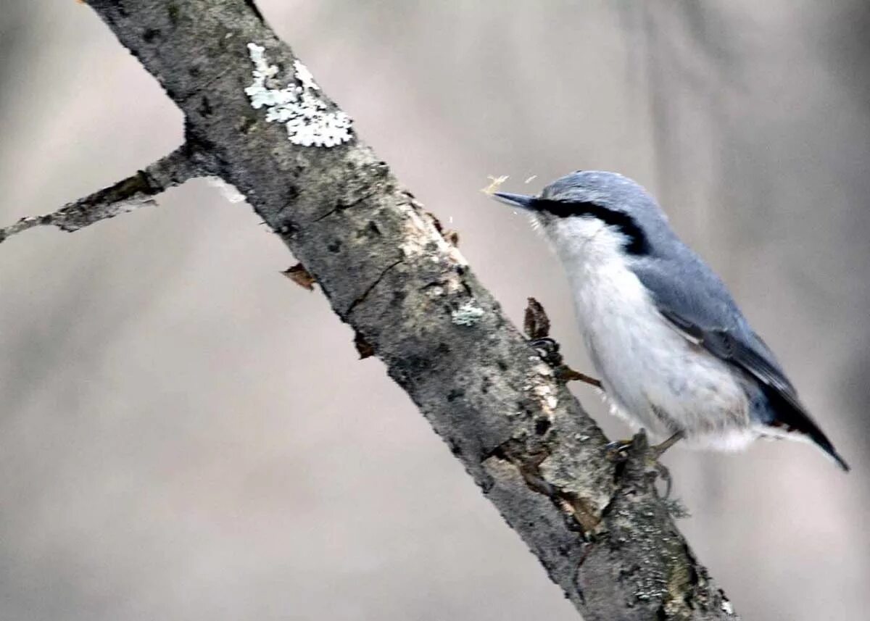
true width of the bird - 4 cm
